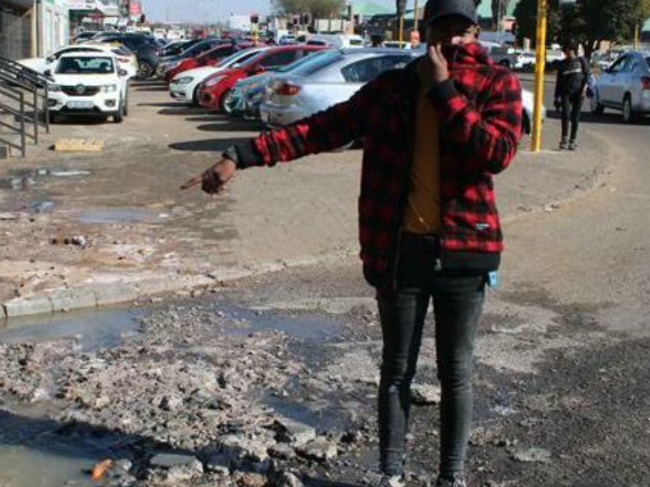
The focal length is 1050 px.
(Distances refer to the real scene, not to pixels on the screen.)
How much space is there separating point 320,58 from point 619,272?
9.89 meters

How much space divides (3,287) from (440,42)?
4734 mm

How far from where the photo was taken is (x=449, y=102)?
370 centimetres

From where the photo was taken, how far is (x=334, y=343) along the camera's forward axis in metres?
6.61

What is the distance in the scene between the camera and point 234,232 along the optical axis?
33.0 feet

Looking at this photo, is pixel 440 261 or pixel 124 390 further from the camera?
pixel 124 390

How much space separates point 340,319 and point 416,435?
2.23 m

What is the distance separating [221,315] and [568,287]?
2881mm

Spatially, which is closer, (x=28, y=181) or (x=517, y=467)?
(x=517, y=467)

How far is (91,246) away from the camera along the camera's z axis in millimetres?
9127

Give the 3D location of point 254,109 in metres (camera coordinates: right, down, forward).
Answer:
(-1.37, -2.60, 20.34)

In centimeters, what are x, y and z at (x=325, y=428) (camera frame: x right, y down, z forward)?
(0, 89, 507)

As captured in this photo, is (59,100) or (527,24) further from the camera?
(527,24)

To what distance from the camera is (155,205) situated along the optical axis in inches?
457

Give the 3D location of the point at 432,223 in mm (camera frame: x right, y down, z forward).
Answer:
(390, -74, 3868)

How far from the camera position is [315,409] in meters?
5.34

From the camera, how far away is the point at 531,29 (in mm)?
71519

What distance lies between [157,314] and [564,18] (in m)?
57.1

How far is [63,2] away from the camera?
62.6 metres

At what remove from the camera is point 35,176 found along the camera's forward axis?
13.7 m

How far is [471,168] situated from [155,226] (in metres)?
6.86

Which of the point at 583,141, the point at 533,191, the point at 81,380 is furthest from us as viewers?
the point at 583,141

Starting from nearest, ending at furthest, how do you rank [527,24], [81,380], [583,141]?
[81,380]
[583,141]
[527,24]
